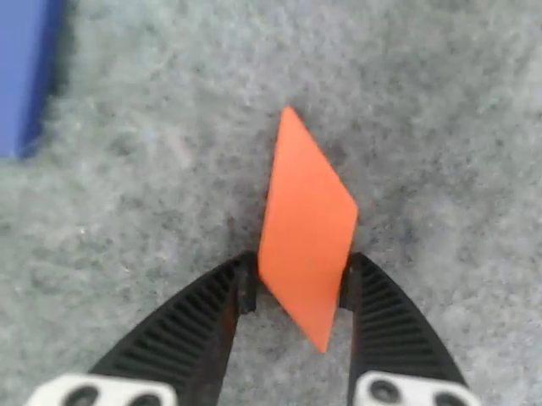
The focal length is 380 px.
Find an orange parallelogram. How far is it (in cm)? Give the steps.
Location: (306, 211)
Edge pixels: (263, 222), (353, 236)
Size in the image = sqrt((353 - 263)**2 + (236 - 222)**2) = 91 px
Physical size ~ 3.0 cm
Depth = focal length * physical size / size in the image = 380 * 3.0 / 91 = 12.5 cm
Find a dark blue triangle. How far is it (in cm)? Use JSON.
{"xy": [25, 76], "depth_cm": 9.3}
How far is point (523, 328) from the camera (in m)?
0.146
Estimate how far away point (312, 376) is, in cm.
13.5
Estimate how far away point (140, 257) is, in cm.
11.9
